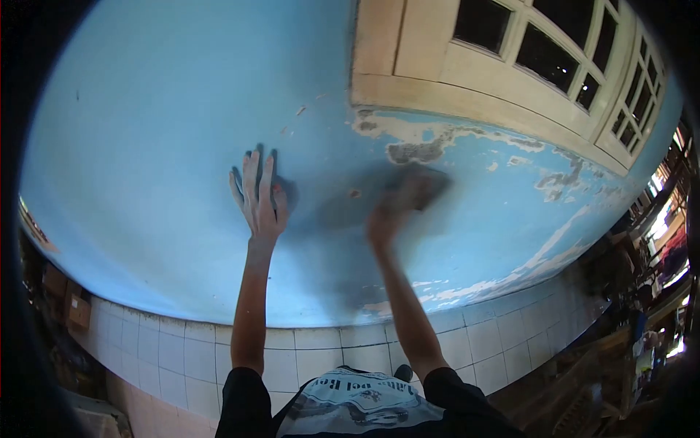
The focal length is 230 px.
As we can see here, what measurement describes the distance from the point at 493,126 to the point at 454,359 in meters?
1.528

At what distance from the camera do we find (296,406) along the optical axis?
0.924ft

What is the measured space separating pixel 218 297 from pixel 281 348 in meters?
0.529

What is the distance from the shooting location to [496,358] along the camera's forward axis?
1.261 metres

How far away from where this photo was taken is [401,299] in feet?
1.250

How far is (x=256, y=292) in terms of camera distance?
34.4 cm

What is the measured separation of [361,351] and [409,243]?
3.685 feet

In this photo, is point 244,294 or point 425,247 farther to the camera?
point 425,247

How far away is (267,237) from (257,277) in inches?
2.91

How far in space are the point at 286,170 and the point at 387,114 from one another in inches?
6.75

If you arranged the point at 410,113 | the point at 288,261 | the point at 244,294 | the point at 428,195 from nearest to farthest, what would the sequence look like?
the point at 410,113
the point at 244,294
the point at 428,195
the point at 288,261

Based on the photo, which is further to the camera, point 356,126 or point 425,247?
point 425,247

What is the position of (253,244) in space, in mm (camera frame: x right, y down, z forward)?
(-189, 35, 356)

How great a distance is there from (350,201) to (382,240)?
91 mm

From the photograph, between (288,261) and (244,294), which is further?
(288,261)

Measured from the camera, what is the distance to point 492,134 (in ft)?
0.996

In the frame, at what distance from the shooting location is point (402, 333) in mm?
374

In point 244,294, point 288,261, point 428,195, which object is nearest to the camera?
point 244,294

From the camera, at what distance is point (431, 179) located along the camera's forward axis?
1.225ft

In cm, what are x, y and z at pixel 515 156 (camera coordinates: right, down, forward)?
(30.0, -13.2, 34.9)

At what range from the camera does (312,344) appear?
1.277 meters

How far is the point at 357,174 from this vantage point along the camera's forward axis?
35.5 centimetres

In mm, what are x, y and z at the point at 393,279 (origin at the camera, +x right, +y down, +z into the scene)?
(56, 98, 389)
